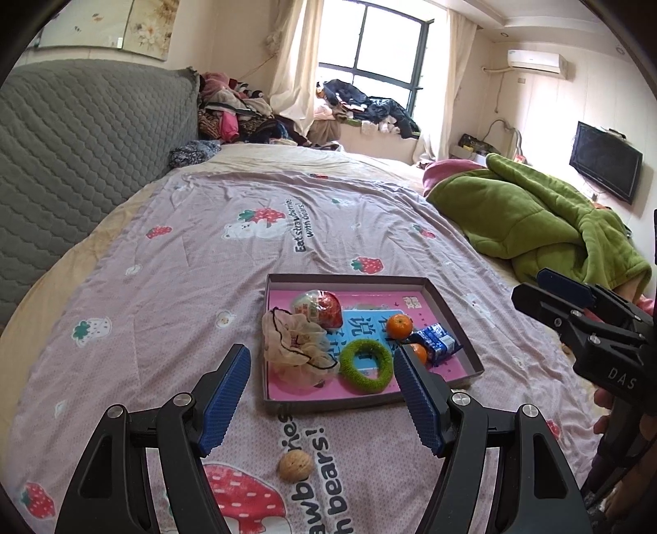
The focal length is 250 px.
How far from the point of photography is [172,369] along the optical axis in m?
0.264

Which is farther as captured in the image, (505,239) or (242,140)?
(242,140)

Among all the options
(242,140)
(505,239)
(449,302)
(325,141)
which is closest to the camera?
(449,302)

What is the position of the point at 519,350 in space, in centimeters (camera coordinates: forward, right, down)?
(36.6, 37.1, 13.1)

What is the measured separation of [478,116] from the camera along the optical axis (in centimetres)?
226.4

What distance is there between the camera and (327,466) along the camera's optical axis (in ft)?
0.695

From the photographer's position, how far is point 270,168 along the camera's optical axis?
100.3cm

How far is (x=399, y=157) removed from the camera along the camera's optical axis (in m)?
2.676

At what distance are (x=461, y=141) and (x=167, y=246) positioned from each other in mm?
3361

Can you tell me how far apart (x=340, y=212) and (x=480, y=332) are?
1.551 ft

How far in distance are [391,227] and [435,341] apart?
403mm

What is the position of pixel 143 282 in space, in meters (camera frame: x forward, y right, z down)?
(0.368, -0.320, 0.001)

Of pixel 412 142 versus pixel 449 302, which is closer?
pixel 449 302

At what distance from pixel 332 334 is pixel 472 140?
131.38 inches

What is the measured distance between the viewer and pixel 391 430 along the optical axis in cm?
24.7

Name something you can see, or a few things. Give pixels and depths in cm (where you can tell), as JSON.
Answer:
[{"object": "red egg toy", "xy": [320, 308], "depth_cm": 34.1}, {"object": "beige scrunchie", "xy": [294, 343], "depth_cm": 29.8}, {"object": "pink floor", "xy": [433, 312], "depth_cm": 42.3}, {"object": "blue packet", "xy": [437, 343], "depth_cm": 33.2}, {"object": "grey quilted headboard", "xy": [82, 144]}, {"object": "walnut", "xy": [297, 465], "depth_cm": 19.2}]

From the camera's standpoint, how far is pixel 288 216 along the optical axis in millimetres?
624

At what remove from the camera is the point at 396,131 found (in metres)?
2.444
